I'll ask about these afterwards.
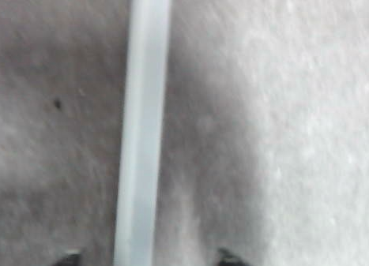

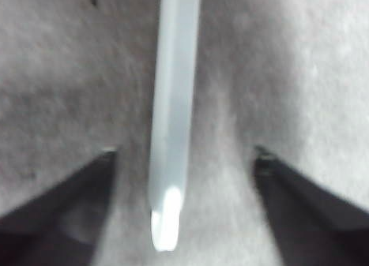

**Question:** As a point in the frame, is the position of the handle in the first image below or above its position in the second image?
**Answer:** Below.

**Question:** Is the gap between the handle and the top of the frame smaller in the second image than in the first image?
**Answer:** Yes.

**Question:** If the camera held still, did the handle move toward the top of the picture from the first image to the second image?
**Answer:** Yes.

